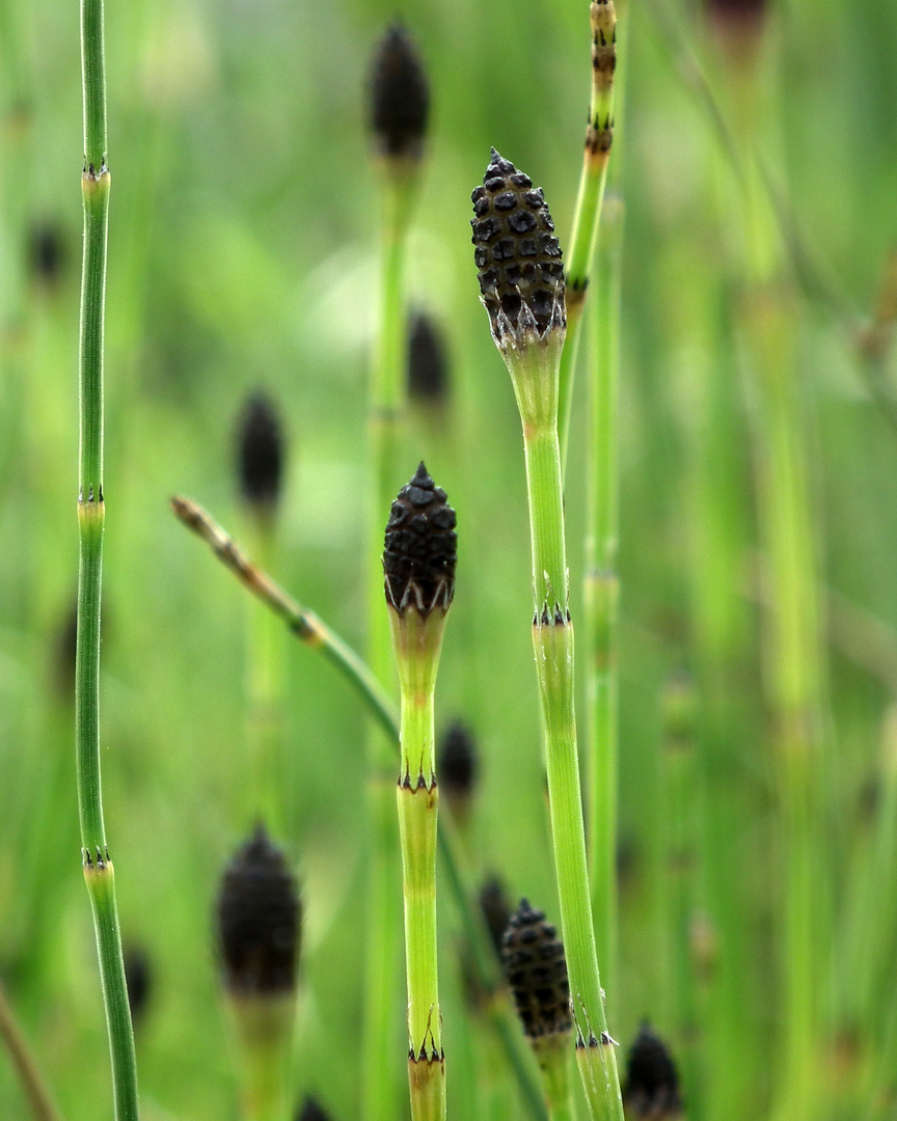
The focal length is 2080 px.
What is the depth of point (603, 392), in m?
0.193
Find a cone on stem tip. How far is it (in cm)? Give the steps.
Position in the image: (518, 257)
Edges: (493, 148), (532, 344)
Size in pixels = √((532 - 493)² + (344 - 148)²) = 200 px
Physical size ≈ 1.5 cm
Distance from the camera = focal length · physical size / size in pixels = 2080 · 1.5 / 200 = 15.6 cm
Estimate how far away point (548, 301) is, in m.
0.157
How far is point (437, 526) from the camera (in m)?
0.155
